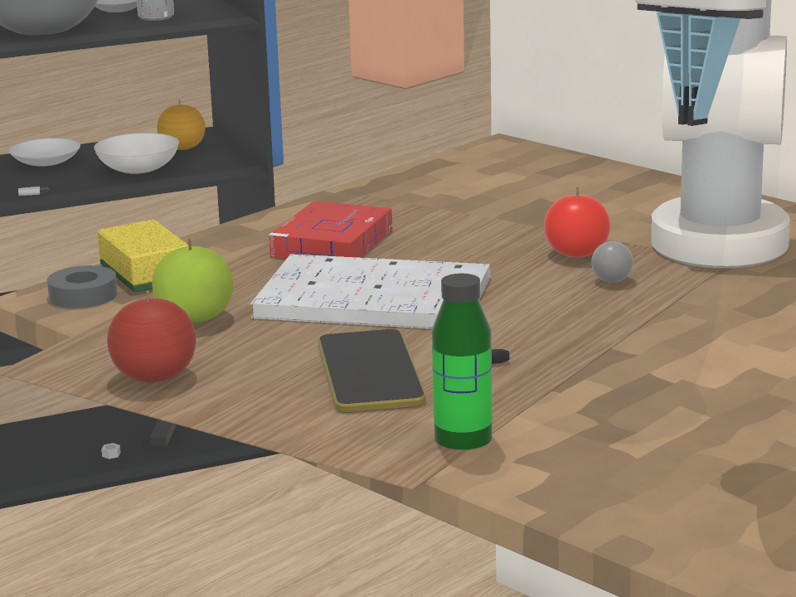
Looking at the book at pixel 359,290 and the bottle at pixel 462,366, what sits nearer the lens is the bottle.
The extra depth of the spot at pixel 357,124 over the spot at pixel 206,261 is 2.97 m.
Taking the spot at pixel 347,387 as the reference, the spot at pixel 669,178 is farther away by 0.54 m.
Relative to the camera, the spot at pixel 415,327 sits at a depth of 1.70 m.
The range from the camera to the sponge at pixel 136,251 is 1.80 m.
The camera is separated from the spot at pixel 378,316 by 1.70 m.
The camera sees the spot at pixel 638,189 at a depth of 2.06 m.
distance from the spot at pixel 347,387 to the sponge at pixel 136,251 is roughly 0.35 m
